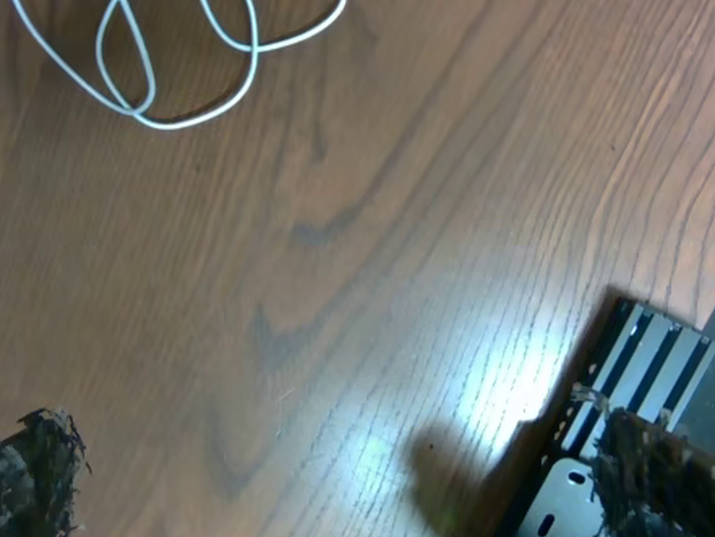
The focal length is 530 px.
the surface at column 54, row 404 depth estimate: 0.332 metres
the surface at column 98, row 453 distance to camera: 0.337 metres
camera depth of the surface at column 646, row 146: 0.342 metres
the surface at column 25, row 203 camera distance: 0.319 metres
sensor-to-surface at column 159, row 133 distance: 0.320 metres
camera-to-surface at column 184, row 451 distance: 0.341 metres
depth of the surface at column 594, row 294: 0.349 metres
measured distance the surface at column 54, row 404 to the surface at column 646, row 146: 0.416 metres
